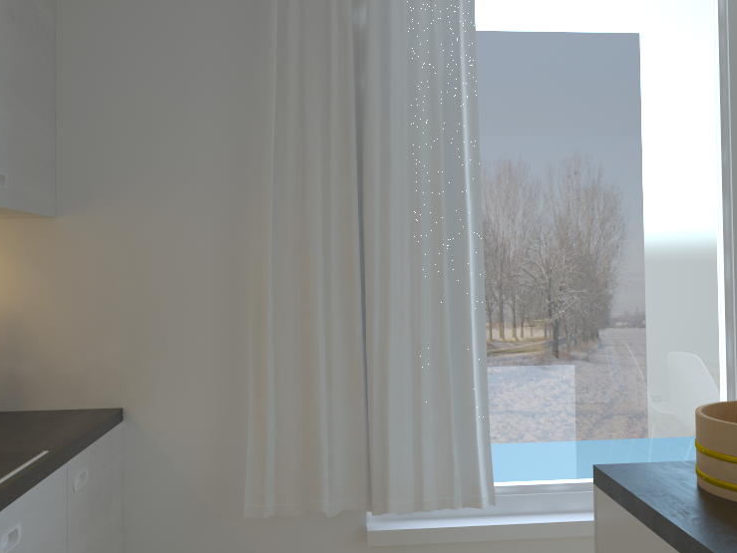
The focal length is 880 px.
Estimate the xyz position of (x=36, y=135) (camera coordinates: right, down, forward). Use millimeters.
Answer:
(-972, -417, 2640)

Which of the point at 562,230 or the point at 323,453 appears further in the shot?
the point at 562,230

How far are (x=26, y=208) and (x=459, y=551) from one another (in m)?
1.70

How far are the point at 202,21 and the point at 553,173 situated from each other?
1266 mm

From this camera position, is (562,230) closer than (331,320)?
No

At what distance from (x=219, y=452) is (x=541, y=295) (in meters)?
1.18

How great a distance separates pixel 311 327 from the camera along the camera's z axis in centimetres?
277

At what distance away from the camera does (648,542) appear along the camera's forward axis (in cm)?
155

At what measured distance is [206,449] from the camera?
9.35 feet

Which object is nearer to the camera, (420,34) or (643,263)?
(420,34)

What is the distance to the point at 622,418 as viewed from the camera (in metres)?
3.01

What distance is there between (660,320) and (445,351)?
810 millimetres

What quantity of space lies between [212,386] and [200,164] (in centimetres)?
71

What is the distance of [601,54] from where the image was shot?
300cm

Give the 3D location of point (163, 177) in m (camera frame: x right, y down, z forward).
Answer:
(-0.65, -0.31, 2.84)

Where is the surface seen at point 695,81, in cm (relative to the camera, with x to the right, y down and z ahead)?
(115, -69, 301)

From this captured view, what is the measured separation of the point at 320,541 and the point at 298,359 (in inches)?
23.5

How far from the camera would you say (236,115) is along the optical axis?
2.85 m

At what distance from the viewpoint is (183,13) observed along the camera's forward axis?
9.31ft

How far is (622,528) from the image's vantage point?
1684 millimetres

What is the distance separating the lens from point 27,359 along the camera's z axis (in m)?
2.82
